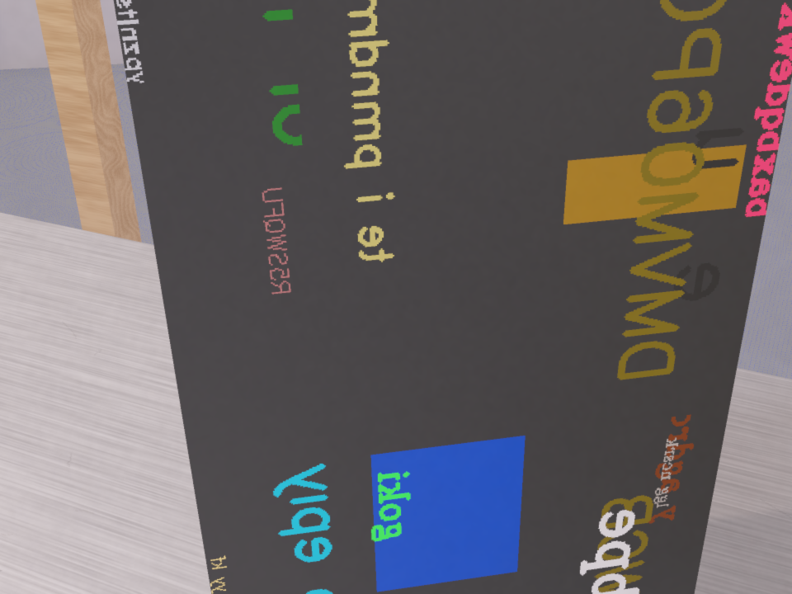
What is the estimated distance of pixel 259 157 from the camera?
0.440 feet

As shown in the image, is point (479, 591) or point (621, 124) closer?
point (621, 124)

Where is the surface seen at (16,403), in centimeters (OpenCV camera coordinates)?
(-12.7, 3.6, 33.3)

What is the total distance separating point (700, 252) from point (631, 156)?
0.022 meters

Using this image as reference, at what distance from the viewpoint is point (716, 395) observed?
6.68 inches

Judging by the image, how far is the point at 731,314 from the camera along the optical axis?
16.1cm

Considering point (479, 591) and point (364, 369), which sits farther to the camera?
point (479, 591)

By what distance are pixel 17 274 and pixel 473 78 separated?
1.059 feet

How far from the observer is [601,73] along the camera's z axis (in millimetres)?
136

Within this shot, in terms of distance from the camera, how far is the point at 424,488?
169mm

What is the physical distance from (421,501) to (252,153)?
0.228 ft

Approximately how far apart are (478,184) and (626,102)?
23mm

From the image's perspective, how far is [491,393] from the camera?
0.529ft

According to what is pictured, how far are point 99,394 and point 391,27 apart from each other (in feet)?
0.790

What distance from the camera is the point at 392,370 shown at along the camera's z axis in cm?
15.6

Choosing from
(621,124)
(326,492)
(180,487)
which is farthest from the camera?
(180,487)

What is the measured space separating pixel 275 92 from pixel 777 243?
229.5 cm

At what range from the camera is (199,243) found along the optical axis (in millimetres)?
139

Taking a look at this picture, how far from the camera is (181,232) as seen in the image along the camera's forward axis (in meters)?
0.138

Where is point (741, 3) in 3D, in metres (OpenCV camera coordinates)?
(0.047, -0.040, 0.135)

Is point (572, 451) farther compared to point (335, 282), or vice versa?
point (572, 451)

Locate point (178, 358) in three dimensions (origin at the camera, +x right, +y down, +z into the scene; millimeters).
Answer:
(-32, 9, 148)

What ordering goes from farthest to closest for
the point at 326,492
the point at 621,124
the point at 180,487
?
1. the point at 180,487
2. the point at 326,492
3. the point at 621,124
